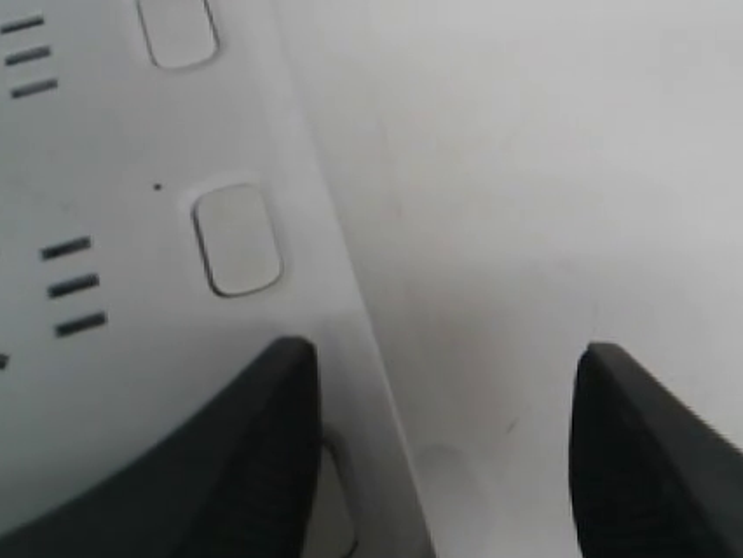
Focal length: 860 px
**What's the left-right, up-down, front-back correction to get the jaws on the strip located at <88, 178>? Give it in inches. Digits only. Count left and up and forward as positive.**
(+2.1, +1.3, +0.8)

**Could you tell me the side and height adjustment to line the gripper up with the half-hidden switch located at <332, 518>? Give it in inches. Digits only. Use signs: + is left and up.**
(+0.6, -0.2)

